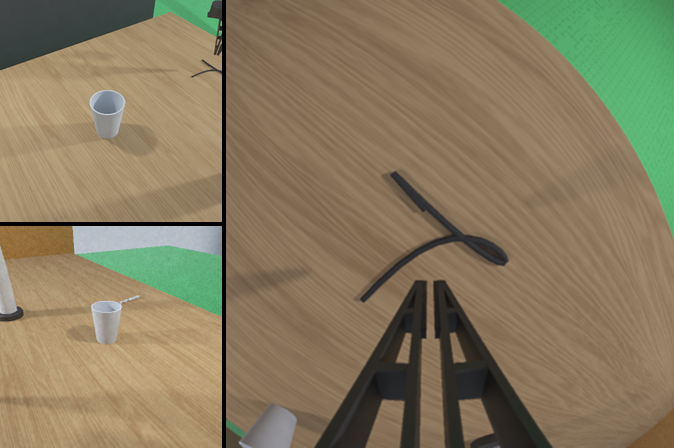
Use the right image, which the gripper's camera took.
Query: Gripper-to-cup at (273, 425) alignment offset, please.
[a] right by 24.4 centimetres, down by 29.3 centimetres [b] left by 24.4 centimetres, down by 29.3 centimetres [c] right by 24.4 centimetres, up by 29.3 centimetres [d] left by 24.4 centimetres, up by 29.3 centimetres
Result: [b]
